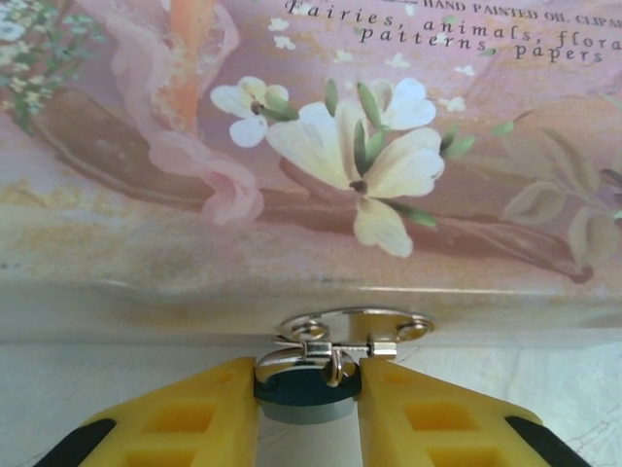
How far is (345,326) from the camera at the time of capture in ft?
0.212

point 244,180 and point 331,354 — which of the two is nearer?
point 244,180

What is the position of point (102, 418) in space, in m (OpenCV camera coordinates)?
(-0.034, 0.031, 0.063)

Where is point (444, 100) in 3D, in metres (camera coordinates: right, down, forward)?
(0.023, -0.022, 0.064)

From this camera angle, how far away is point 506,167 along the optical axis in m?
0.061

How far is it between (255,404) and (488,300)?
5.5cm

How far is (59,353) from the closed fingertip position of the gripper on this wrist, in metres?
0.081

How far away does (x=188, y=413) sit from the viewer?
0.233 ft

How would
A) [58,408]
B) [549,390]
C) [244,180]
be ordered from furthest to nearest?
[549,390], [58,408], [244,180]

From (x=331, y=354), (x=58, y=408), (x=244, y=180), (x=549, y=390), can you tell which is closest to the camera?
(x=244, y=180)

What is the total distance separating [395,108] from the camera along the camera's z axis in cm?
6.1

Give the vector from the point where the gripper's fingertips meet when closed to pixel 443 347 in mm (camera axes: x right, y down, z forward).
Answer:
(49, 5, 43)

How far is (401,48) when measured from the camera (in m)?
0.065

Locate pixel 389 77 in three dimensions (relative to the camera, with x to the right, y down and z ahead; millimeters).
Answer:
(14, -26, 63)

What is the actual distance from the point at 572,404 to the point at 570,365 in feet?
0.044

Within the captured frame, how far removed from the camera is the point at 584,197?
6.1 cm

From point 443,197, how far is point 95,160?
0.050 metres

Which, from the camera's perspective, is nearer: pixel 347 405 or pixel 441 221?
pixel 441 221

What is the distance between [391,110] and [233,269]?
3.5 centimetres

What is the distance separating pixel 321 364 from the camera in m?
0.077

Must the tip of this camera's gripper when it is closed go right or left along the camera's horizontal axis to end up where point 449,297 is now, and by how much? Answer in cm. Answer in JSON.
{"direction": "right", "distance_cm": 2.0}

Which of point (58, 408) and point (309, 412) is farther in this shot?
point (58, 408)

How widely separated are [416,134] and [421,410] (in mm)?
50

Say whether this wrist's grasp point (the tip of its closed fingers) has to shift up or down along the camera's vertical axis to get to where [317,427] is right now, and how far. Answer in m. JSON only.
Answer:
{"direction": "down", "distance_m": 0.026}

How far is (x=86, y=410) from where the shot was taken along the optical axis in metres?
0.113

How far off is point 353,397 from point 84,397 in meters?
0.084

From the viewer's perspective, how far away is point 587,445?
0.429 feet
